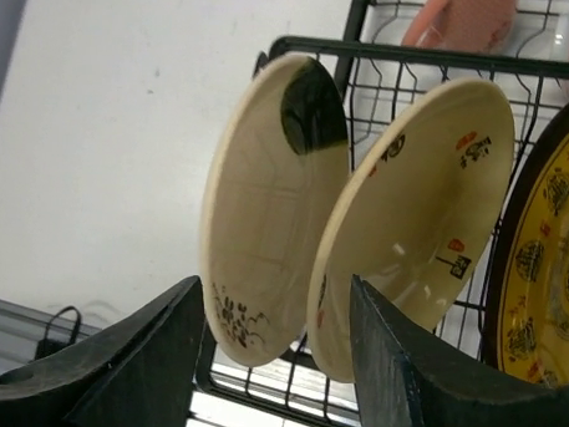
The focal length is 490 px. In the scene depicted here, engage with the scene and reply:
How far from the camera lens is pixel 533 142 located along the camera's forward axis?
447 millimetres

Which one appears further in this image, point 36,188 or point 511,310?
point 36,188

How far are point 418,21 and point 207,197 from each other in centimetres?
31.6

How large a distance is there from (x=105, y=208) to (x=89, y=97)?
0.475 feet

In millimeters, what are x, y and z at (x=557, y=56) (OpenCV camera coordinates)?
(226, -130, 404)

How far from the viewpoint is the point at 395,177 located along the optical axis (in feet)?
0.71

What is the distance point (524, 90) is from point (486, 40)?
0.217ft

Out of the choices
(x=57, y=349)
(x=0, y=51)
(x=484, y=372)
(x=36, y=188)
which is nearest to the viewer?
(x=484, y=372)

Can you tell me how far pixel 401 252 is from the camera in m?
0.26

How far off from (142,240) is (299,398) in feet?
0.82

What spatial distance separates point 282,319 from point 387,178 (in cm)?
10.4

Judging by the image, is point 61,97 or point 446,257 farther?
point 61,97

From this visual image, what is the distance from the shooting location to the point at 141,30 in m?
0.61

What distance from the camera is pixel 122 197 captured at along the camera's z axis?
58.1 cm

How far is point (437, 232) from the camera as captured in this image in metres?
0.27

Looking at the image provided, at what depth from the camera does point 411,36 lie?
42.4 centimetres

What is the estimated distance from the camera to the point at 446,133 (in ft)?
0.74

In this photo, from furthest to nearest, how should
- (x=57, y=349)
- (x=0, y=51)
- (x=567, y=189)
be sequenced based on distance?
(x=0, y=51)
(x=57, y=349)
(x=567, y=189)

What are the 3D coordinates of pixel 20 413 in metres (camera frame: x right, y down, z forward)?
(-0.028, 0.022, 0.052)

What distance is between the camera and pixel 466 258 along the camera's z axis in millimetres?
280

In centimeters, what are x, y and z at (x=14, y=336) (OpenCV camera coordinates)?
(-32.6, 14.9, 58.6)

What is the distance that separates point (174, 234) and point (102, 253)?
0.312 feet

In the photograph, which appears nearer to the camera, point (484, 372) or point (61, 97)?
point (484, 372)
